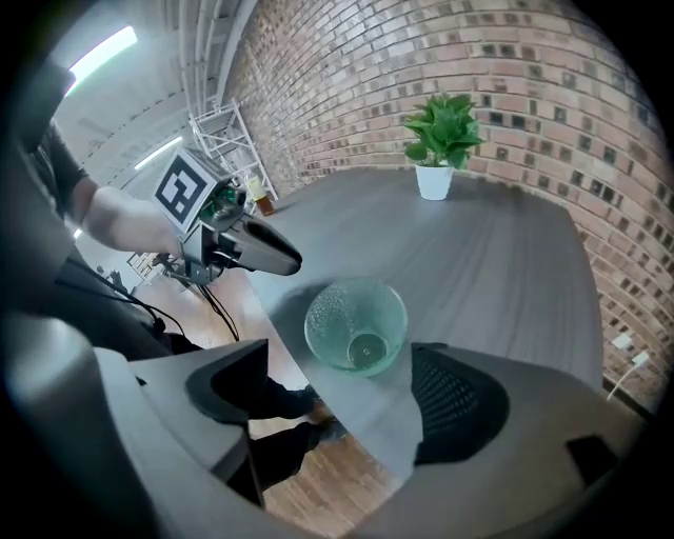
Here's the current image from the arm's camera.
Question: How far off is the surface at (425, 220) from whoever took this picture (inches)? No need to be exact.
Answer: 13

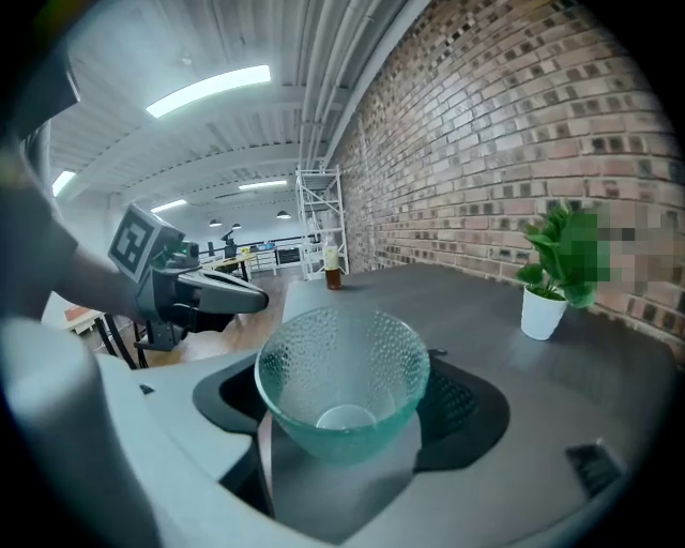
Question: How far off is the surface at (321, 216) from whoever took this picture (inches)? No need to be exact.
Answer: 127

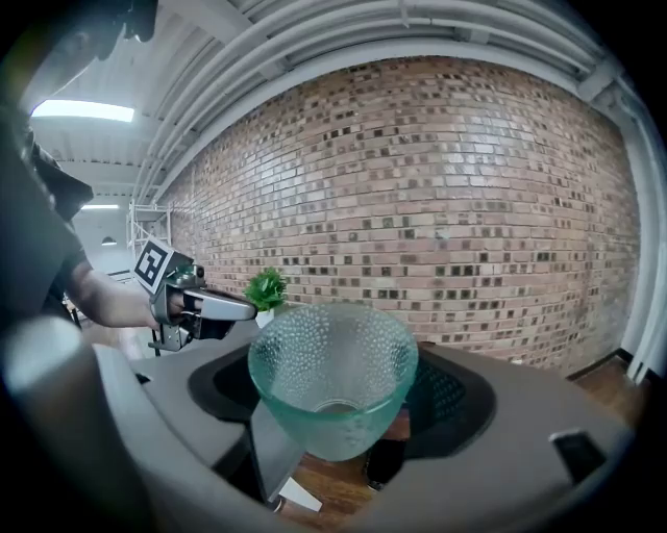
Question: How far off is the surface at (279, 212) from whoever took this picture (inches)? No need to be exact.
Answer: 37

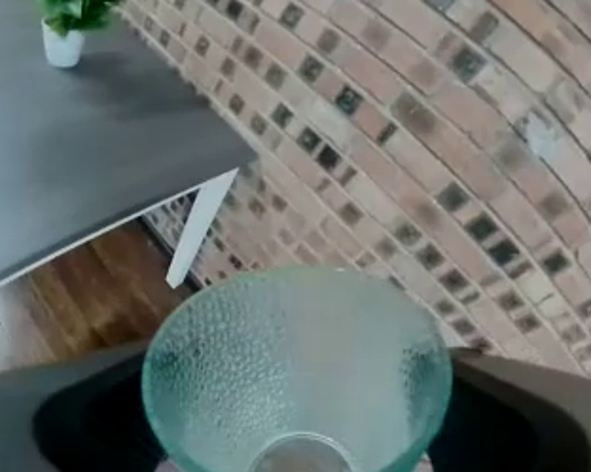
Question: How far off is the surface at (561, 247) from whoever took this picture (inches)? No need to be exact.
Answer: 16

